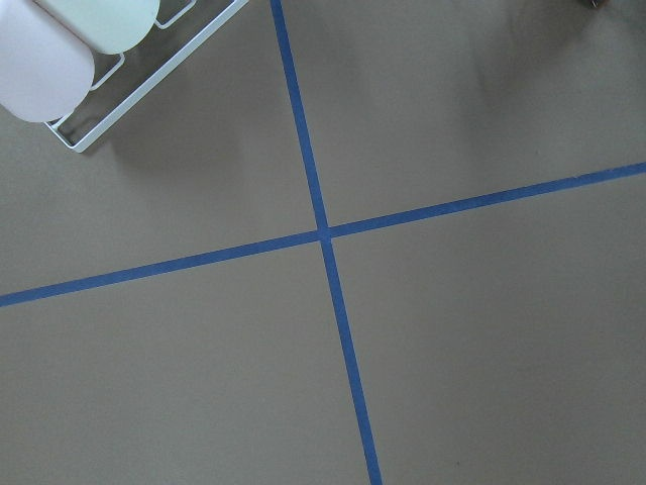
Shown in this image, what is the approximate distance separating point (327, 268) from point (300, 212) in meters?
0.056

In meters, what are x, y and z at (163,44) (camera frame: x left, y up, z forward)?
(0.149, 0.186, 0.435)

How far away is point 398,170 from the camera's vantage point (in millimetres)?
426

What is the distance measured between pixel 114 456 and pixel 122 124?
0.970 feet

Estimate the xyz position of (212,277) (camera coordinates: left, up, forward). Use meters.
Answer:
(0.099, -0.029, 0.420)

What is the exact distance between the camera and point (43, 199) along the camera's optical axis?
0.427 m

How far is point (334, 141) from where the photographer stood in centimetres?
42.9

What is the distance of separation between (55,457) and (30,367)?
0.081 metres

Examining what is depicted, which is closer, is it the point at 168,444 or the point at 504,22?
the point at 168,444

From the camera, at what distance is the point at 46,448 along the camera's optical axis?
1.343ft

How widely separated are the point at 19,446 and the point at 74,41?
1.122 ft

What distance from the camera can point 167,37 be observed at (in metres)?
0.436

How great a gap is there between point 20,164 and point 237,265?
0.727ft

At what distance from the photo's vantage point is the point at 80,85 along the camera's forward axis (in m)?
0.339

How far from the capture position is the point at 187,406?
411 mm

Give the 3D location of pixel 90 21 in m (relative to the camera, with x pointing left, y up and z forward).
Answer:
(0.160, 0.154, 0.322)

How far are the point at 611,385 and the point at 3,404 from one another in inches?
21.05

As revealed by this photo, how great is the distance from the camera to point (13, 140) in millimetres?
431

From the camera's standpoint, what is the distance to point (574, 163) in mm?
425
